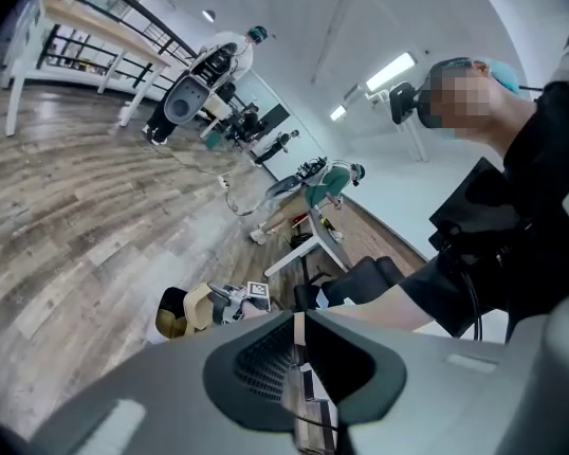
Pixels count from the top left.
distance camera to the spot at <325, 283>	1.45 m
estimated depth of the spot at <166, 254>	0.94 m
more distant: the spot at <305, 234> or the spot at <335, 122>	the spot at <335, 122>
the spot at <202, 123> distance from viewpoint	3.15 m
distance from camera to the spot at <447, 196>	1.30 m
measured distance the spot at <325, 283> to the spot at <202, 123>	4.08 m
